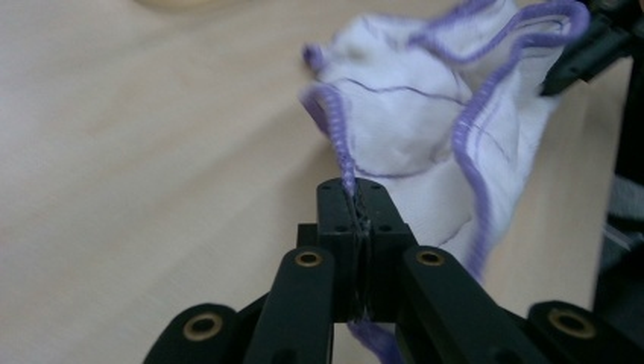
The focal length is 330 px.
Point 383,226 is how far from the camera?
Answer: Roughly 3.2 in
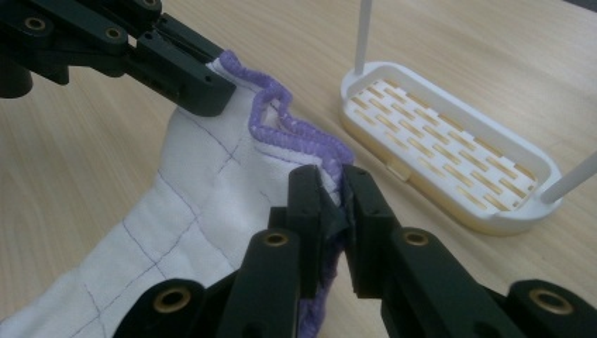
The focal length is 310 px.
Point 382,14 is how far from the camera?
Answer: Roughly 13.1 in
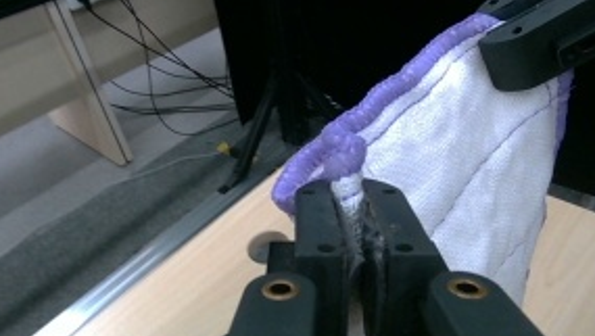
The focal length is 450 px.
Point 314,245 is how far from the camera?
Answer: Roughly 3.0 in
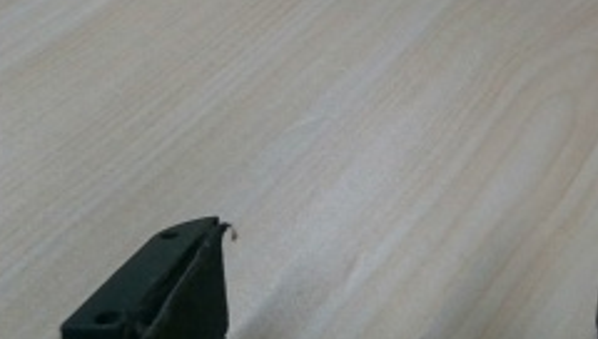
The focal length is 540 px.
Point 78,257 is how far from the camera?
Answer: Roughly 5.0 in
